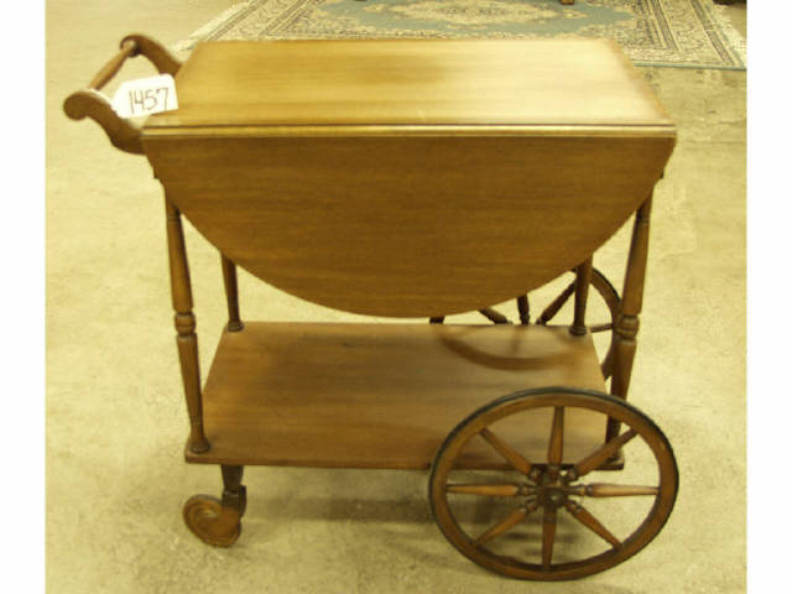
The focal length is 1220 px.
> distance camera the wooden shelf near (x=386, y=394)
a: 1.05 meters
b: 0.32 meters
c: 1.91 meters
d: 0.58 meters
c
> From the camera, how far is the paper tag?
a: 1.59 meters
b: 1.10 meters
a
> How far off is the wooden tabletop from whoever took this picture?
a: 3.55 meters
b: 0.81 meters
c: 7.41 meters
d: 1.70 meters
d
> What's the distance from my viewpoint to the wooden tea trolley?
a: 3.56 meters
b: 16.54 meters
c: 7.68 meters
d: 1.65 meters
d
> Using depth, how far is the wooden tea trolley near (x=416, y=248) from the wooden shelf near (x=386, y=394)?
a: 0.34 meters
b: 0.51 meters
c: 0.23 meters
a
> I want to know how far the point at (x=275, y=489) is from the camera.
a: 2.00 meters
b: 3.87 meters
a
